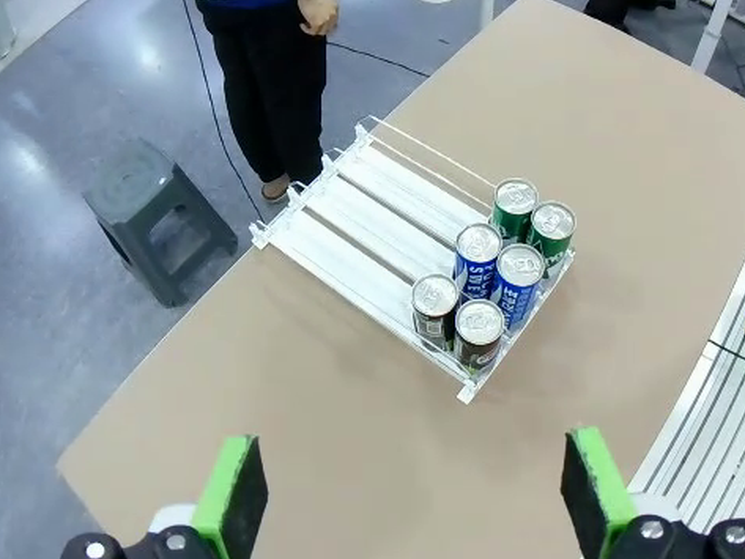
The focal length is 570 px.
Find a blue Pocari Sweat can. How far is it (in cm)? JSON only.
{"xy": [478, 246], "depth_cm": 61.6}
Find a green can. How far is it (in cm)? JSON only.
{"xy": [555, 222], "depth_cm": 62.3}
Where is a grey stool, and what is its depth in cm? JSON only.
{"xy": [140, 186], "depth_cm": 146.6}
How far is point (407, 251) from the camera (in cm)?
77.4
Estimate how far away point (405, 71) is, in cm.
224.4
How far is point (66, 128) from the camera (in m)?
2.194
